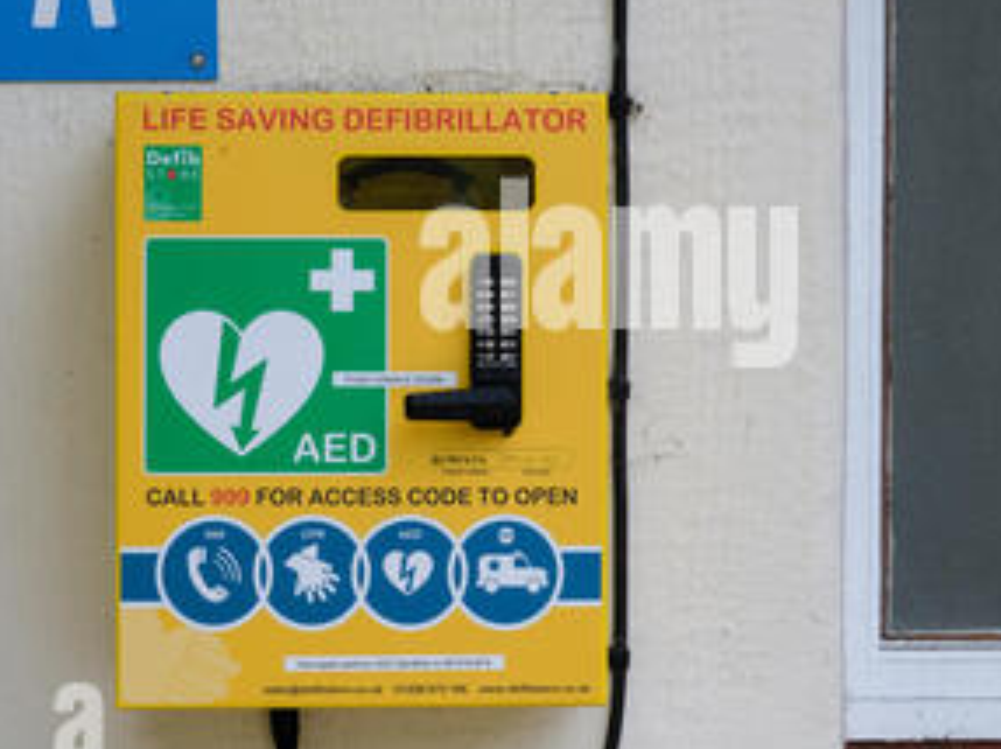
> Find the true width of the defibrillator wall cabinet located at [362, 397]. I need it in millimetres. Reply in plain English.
The breadth of the defibrillator wall cabinet located at [362, 397] is about 358 millimetres.
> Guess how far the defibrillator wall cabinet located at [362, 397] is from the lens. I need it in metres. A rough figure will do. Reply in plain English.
The defibrillator wall cabinet located at [362, 397] is at a depth of 1.33 metres.
